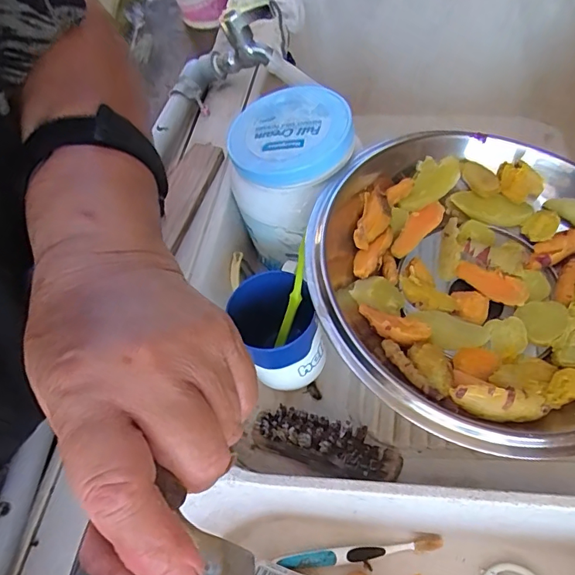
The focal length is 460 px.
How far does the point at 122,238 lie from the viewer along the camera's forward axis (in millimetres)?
216

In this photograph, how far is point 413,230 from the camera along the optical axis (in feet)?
1.427

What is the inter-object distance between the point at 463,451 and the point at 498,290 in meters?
0.153

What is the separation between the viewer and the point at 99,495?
135 millimetres

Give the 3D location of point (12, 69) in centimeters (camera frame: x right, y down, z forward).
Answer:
(-13.3, -10.4, 26.3)

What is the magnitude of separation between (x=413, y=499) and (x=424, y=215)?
0.861 feet

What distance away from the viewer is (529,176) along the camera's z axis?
44.7cm

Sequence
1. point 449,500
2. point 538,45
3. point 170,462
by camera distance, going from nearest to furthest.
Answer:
point 170,462
point 449,500
point 538,45

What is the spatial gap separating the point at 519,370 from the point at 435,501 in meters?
0.128

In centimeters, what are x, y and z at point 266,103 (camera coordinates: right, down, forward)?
(-1.6, -18.2, 50.4)

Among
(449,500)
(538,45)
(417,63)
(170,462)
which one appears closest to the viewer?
(170,462)

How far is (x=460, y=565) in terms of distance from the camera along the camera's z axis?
1.431ft

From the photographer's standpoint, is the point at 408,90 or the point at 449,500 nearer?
the point at 449,500

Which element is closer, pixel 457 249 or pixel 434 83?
pixel 457 249

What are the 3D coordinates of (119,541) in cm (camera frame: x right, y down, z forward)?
(-5.0, 7.7, 13.6)

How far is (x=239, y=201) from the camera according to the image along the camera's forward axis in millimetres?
498

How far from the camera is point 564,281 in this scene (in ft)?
1.349

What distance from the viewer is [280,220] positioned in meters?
0.464

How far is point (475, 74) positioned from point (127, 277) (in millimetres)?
785

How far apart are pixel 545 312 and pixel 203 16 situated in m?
2.635

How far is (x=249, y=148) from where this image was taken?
18.29 inches

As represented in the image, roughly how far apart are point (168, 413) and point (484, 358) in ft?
0.936

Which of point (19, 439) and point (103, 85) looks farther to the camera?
point (103, 85)
